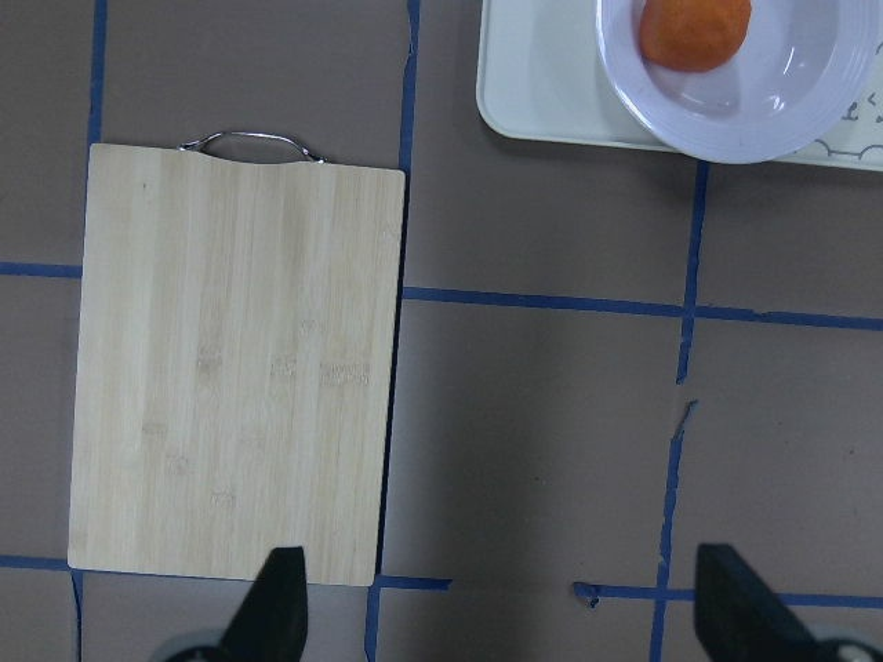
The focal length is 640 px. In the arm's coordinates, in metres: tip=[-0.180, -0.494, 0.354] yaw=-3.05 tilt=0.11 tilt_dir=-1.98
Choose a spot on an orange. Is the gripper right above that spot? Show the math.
Orange: pixel (685, 35)
Where the gripper would land: (440, 398)
Offset right in the image ≈ 0.176 m
Offset up in the image ≈ 0.262 m
Image right, in the arm's axes = (cos(yaw), sin(yaw)) = (cos(-3.05), sin(-3.05)) = (-0.996, -0.091)
Image up, in the arm's axes = (-sin(yaw), cos(yaw)) = (0.091, -0.996)
Move = offset right × image right + offset up × image up = 0.176 × (-0.996, -0.091) + 0.262 × (0.091, -0.996) = (-0.151, -0.277) m
Target = tip + move = (-0.180, -0.494) + (-0.151, -0.277) = (-0.331, -0.771) m
Distance to move = √((-0.151)² + (-0.277)²) = 0.315 m
Lined up (within 0.02 m)? 0.315 ≥ 0.02, so no
